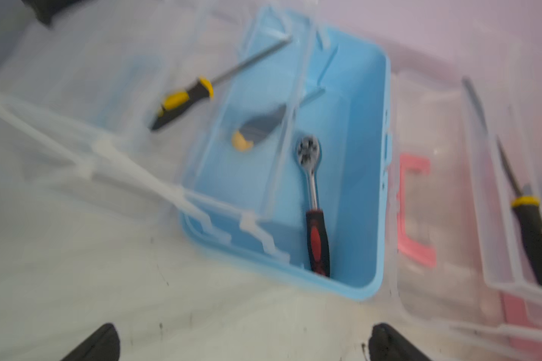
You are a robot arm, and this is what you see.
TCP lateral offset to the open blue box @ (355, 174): Right 4.4in
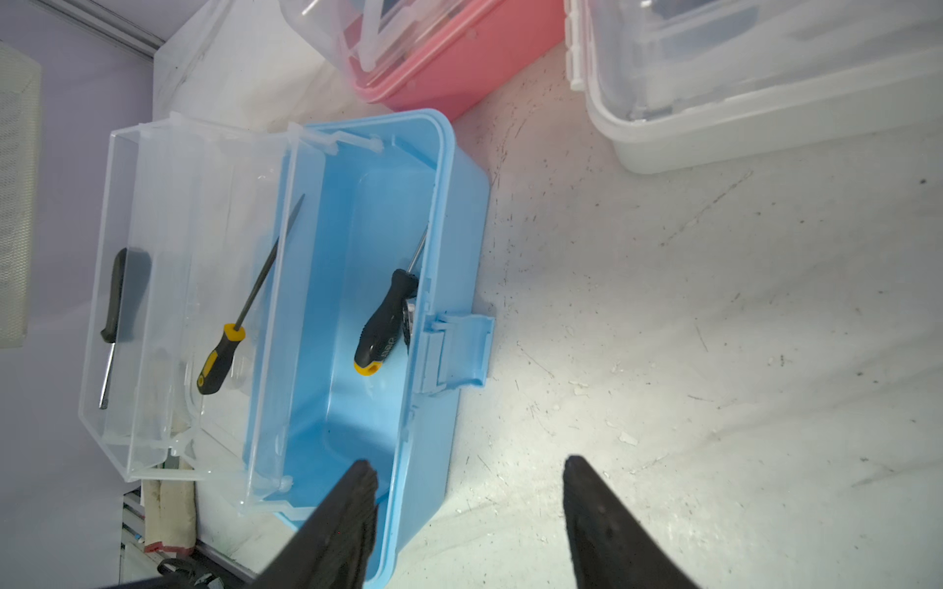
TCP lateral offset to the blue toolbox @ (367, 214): Left 3.7in
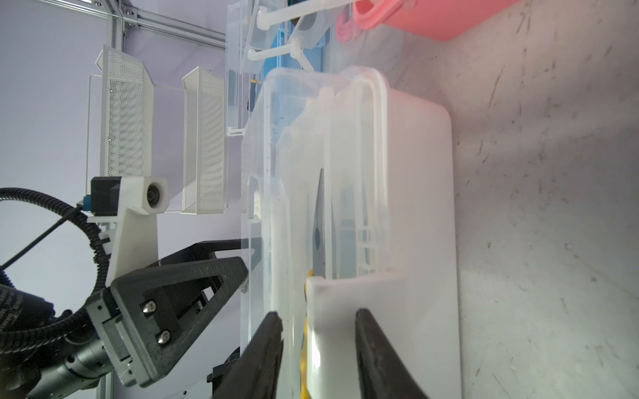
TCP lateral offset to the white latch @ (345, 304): Right 0.5in
